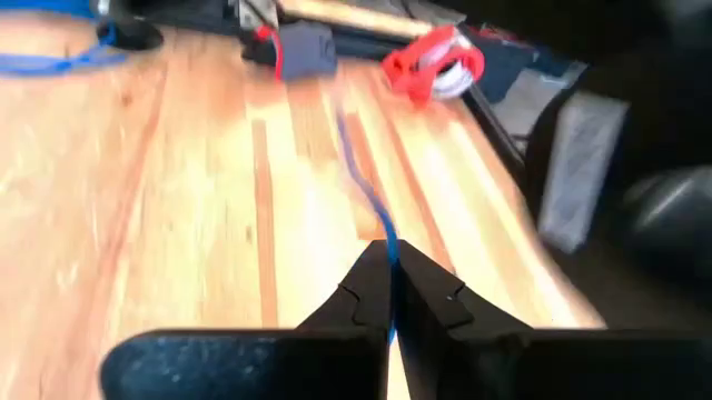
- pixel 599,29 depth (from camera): 7.9 cm
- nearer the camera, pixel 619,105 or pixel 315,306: pixel 619,105
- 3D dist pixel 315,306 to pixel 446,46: 38.1 cm
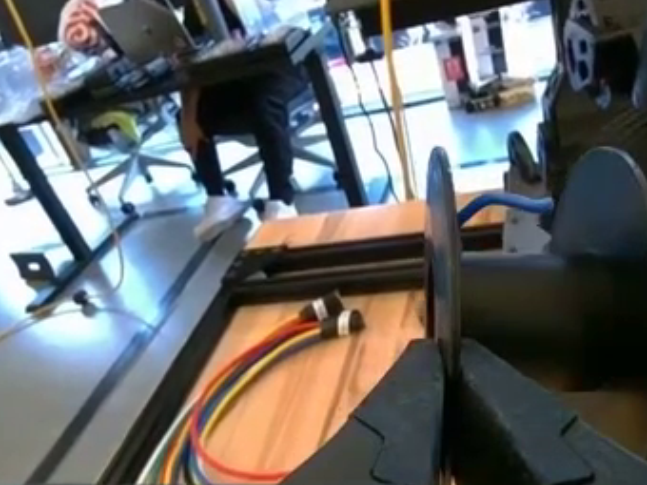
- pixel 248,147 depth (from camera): 336.2 cm
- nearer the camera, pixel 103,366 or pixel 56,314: pixel 103,366
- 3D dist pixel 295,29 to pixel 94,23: 123.2 cm
